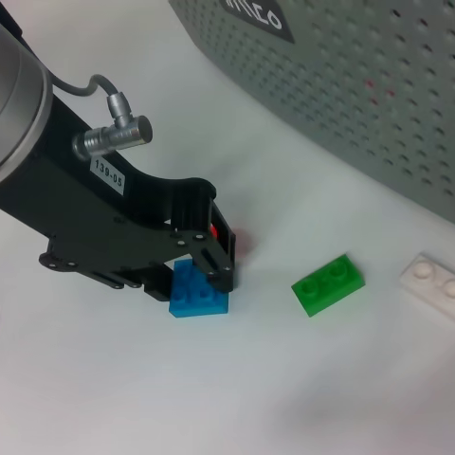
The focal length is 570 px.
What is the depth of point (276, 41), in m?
0.25
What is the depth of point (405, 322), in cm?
26.0
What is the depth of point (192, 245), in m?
0.24
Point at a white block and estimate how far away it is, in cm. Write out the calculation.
Location: (424, 279)
Edge pixels: (432, 305), (452, 273)
Apparent size = sqrt((452 - 432)^2 + (305 - 273)^2) = 38 px
Actual size: about 1.7 cm
Distance from the camera = focal length * actual size / apparent size = 570 * 1.7 / 38 = 25.5 cm
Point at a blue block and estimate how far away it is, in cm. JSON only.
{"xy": [194, 298], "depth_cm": 29.7}
